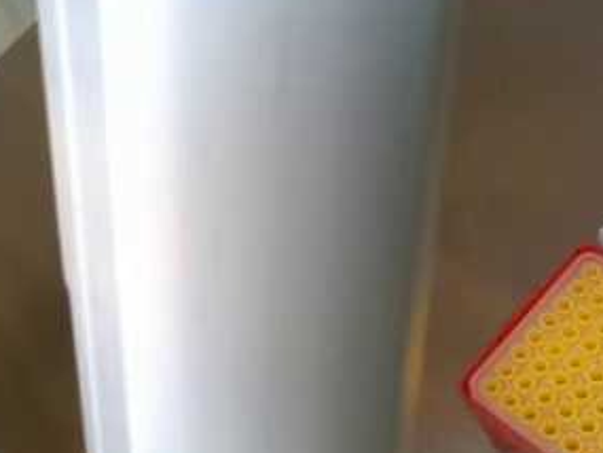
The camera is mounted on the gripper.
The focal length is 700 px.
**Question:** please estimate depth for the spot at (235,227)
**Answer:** Maybe 49 millimetres.

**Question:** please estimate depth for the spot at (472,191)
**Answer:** Maybe 415 millimetres.

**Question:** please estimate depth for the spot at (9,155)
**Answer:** Maybe 679 millimetres.

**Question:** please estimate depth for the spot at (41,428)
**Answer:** Maybe 448 millimetres.

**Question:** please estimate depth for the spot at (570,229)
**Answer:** Maybe 374 millimetres.

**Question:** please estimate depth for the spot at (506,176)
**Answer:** Maybe 411 millimetres.

